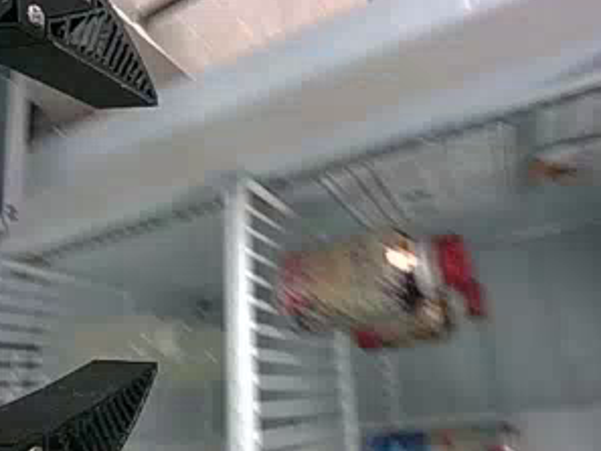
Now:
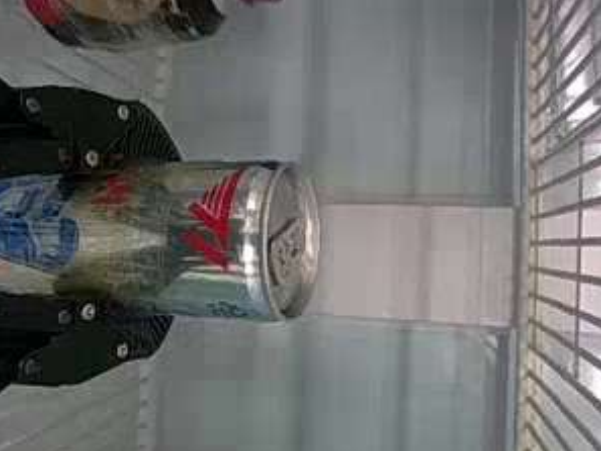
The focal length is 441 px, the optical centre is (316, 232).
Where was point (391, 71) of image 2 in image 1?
[536, 313]
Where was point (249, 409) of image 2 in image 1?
out of view
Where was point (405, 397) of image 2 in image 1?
out of view
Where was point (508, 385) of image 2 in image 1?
out of view
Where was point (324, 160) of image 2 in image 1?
[505, 378]
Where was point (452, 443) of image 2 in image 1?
out of view
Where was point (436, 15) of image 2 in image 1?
[556, 273]
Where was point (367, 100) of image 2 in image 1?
[524, 333]
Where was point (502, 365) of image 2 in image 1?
out of view
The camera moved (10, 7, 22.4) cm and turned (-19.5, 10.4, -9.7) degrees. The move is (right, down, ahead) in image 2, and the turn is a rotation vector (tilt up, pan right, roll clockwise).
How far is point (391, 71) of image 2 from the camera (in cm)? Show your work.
Same point in image 1: (536, 313)
Lens distortion: small
Without the rotation = (536, 313) rotated by (19.5, -10.4, 9.7) degrees = (438, 188)
Shift in y = 188 − 71 = 117 px
Pixels from centre = 188 − 232 = -44 px
Depth = (focal length × move down − pixels from centre × move ahead) ÷ shift = (441 × 7 − (-44) × 22.4) ÷ 117 = (3087 − (-985.6)) ÷ 117 = 4072.6 ÷ 117 = 34.8 cm
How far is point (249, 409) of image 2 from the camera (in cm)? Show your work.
Same point in image 1: out of view, so can't triangulate
Depth ≈ 36.1 cm
